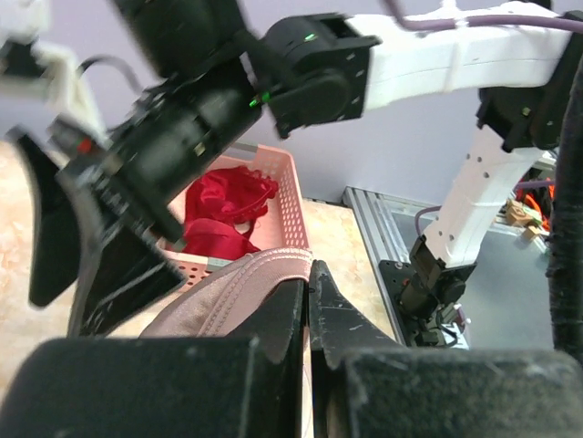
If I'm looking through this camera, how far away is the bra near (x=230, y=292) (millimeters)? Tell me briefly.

Measured from the camera, the bra near (x=230, y=292) is 131 millimeters away.

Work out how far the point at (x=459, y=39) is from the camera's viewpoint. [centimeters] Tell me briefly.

The z-distance from the camera to the point at (x=459, y=39) is 29.0 centimeters.

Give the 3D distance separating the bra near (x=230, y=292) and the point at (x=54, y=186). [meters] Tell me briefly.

The distance of the bra near (x=230, y=292) from the point at (x=54, y=186) is about 0.194 meters.

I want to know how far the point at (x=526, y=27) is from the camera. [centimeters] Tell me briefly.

The distance from the camera to the point at (x=526, y=27) is 30.5 centimeters.

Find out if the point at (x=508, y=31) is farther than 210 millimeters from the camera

Yep

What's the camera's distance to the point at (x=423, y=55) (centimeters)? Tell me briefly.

The point at (x=423, y=55) has a depth from the camera of 28.6 centimeters.

